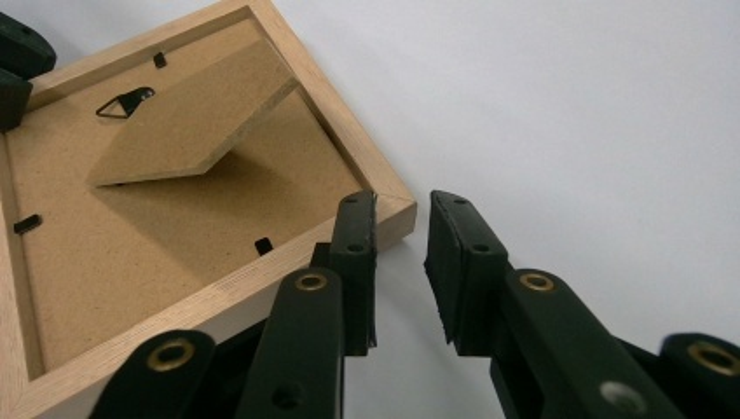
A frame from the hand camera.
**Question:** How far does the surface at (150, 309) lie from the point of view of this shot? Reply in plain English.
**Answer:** Looking through the camera, the surface at (150, 309) is about 9.5 centimetres away.

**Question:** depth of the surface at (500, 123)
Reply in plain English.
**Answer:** In this image, the depth of the surface at (500, 123) is roughly 16.3 centimetres.

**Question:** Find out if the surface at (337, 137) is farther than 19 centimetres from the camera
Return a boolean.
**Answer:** false

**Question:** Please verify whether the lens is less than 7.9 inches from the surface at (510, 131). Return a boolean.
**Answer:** true

